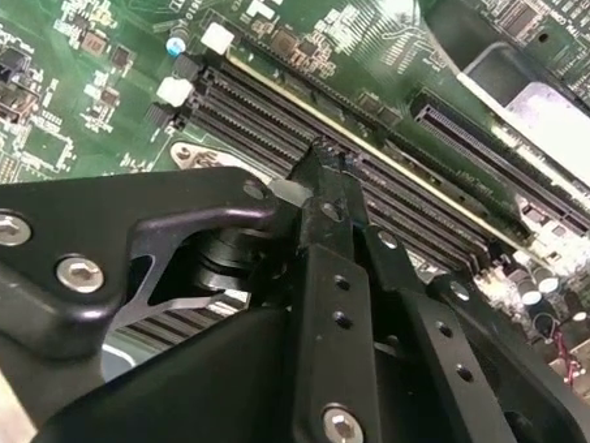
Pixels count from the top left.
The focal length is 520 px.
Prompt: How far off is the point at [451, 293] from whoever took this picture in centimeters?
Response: 12 cm

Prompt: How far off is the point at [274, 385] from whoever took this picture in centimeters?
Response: 7 cm

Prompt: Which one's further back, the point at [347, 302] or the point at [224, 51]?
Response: the point at [224, 51]

